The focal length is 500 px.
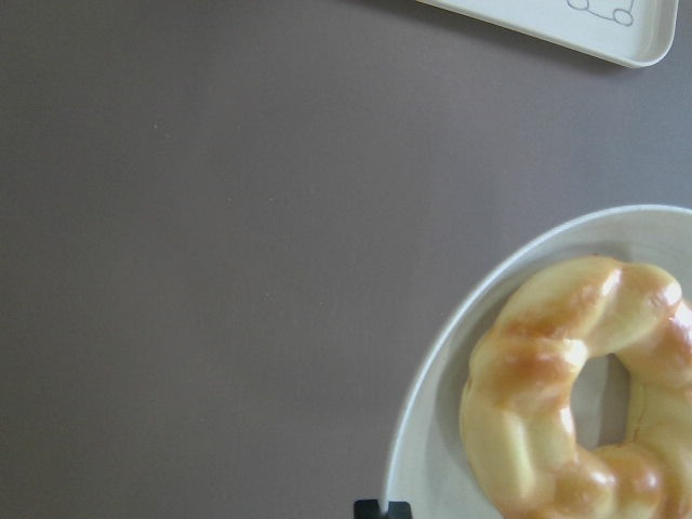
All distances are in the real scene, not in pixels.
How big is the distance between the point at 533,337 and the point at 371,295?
7.33 inches

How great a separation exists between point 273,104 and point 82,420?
22.0 centimetres

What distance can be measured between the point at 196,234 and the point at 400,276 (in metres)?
0.134

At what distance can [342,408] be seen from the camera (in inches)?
12.85

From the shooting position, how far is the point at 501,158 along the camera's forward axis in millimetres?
358

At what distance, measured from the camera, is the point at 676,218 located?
19.6 centimetres

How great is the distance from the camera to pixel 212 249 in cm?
30.8

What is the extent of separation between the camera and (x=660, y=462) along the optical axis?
169 millimetres

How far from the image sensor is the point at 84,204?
291 millimetres

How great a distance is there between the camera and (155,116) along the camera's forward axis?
30.1 centimetres

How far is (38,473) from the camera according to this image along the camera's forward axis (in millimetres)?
282

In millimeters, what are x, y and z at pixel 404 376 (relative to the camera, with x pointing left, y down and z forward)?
(-39, 77, 338)

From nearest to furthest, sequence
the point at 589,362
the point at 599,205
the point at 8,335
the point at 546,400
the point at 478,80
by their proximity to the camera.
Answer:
the point at 546,400 → the point at 589,362 → the point at 8,335 → the point at 478,80 → the point at 599,205

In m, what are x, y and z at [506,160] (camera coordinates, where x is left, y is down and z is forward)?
(-0.114, -0.073, 0.359)

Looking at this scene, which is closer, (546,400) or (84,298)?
(546,400)

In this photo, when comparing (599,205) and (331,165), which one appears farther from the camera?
(599,205)

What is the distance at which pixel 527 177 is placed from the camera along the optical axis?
0.363 m

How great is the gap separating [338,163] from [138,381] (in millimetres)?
181

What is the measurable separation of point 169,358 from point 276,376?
0.065 metres

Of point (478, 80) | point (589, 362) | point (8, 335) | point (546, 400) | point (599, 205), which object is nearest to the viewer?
point (546, 400)

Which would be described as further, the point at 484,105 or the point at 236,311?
the point at 484,105

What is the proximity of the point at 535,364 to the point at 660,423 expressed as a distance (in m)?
0.066

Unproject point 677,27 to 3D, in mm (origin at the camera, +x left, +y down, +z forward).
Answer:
(-267, -190, 403)
